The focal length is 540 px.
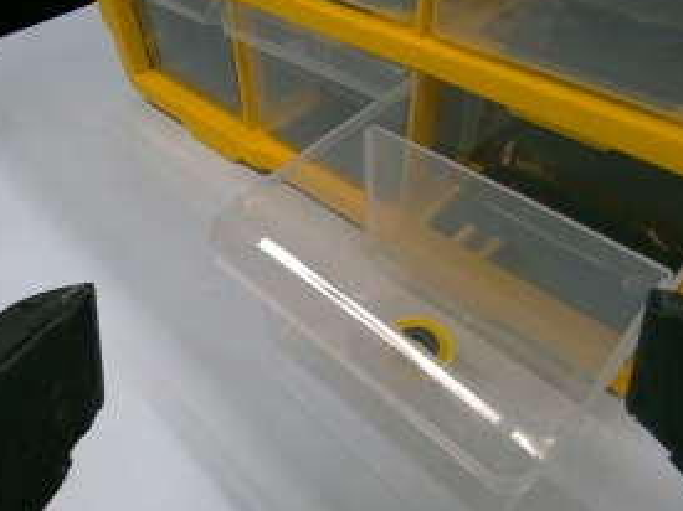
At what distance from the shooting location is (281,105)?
0.305m

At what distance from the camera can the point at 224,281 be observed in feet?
0.933

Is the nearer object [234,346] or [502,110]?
[502,110]

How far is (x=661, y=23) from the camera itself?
6.16 inches

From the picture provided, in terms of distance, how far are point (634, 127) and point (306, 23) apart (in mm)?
145

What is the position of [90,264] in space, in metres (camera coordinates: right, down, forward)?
(-0.141, 0.005, 0.295)

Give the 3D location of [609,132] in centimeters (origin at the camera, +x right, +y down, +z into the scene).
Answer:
(8.6, -4.0, 17.9)

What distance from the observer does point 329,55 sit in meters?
0.243

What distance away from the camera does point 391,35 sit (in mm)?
218

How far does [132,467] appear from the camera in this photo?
21.7 centimetres

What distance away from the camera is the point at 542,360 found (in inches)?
9.28

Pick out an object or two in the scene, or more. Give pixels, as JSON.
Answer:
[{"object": "drawer", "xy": [331, 271]}, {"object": "small yellow ring", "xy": [423, 336]}]

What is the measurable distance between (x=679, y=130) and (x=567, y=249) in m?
0.047

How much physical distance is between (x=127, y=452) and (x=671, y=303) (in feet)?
0.693

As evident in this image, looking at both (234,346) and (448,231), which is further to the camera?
(234,346)

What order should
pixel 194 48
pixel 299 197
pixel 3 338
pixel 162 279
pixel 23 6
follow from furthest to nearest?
pixel 23 6 > pixel 194 48 > pixel 162 279 > pixel 299 197 > pixel 3 338

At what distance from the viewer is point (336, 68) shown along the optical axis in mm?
241

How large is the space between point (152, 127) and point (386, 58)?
22.6cm
